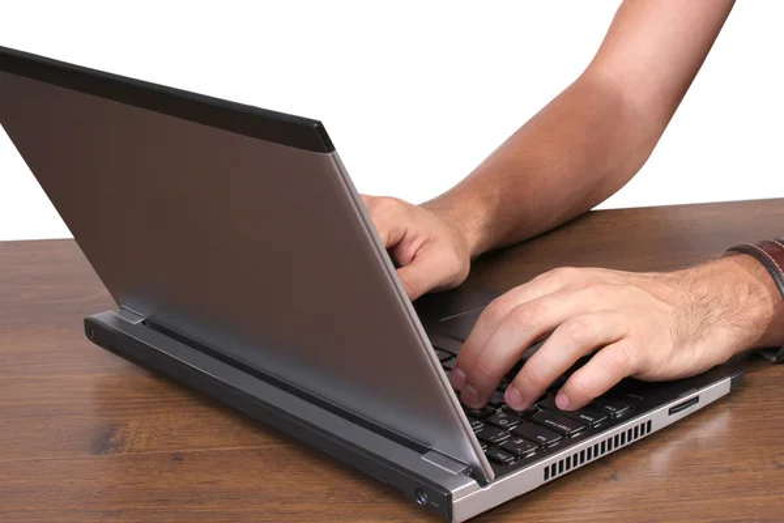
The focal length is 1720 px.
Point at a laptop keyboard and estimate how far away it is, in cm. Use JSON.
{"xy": [537, 421], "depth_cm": 99.7}
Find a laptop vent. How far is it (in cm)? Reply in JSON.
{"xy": [596, 450], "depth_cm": 98.0}
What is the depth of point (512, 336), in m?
1.037
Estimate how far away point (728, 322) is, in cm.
111.7
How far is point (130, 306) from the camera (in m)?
1.202
